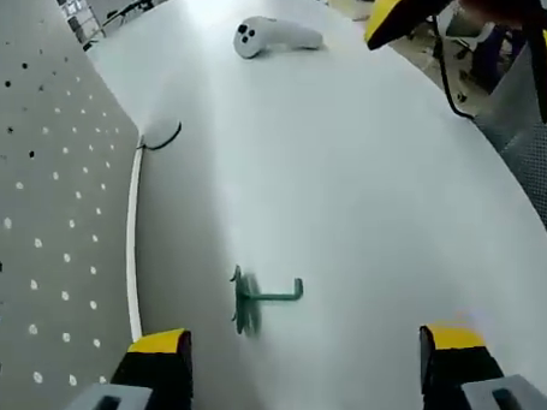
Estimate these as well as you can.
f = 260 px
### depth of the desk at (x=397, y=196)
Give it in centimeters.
~17.6 cm

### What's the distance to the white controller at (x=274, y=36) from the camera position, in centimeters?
~29.9 cm

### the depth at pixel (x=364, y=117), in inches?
~8.8 in

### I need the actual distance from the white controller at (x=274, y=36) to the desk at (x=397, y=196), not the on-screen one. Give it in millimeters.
~277 mm

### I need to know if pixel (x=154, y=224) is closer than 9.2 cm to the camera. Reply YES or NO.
NO

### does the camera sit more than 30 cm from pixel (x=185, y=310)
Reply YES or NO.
NO

